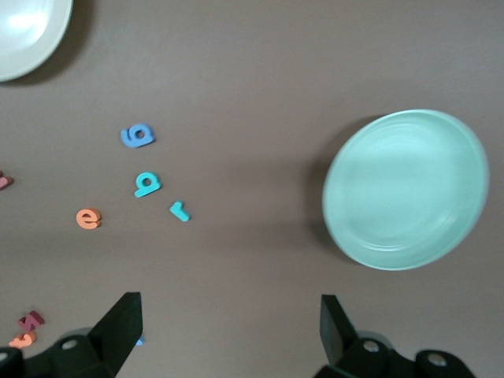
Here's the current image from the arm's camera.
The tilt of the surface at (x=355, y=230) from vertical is 77 degrees.
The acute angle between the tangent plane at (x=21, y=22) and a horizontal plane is 3 degrees.
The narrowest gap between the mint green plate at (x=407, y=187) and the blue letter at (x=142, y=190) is 191 mm.
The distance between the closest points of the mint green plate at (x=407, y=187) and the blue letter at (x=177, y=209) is 161 mm.
